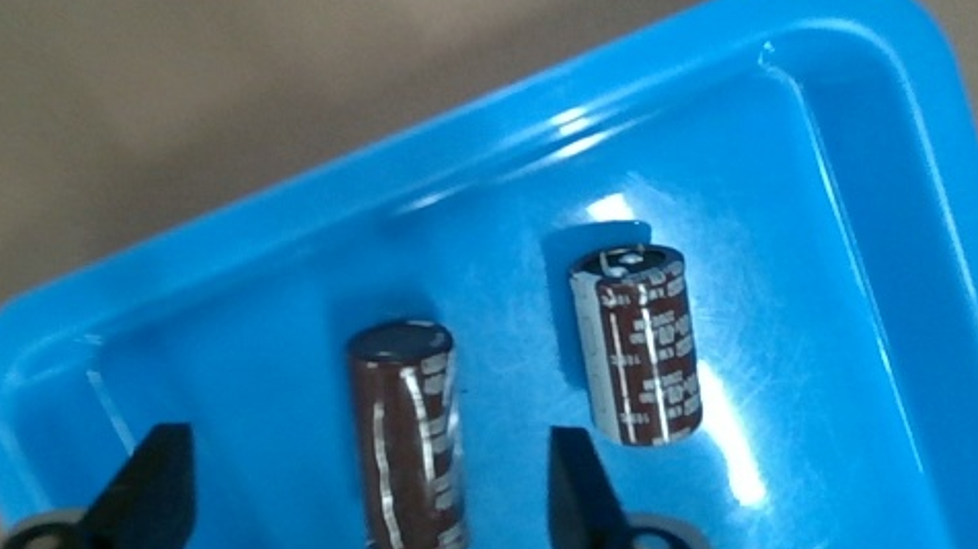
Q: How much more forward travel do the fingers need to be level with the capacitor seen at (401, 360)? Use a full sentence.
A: Along the gripper's pointing direction, the capacitor seen at (401, 360) lies ahead of the fingertips by 3.4 centimetres.
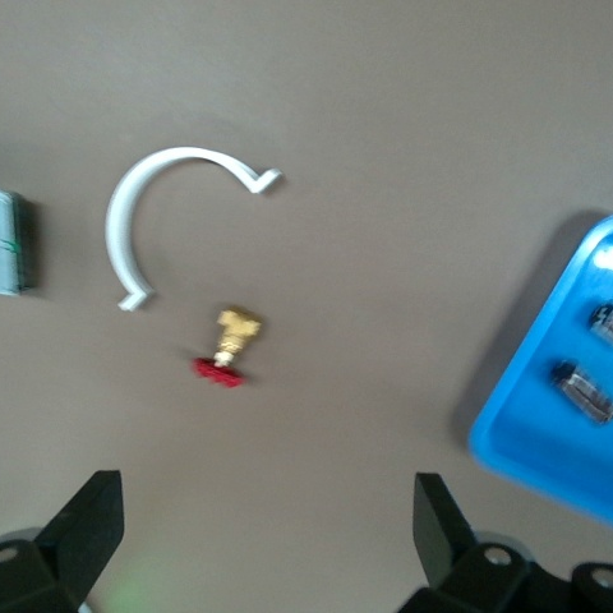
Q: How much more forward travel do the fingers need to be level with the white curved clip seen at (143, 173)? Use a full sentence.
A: Along the gripper's pointing direction, the white curved clip seen at (143, 173) lies ahead of the fingertips by 30.8 centimetres.
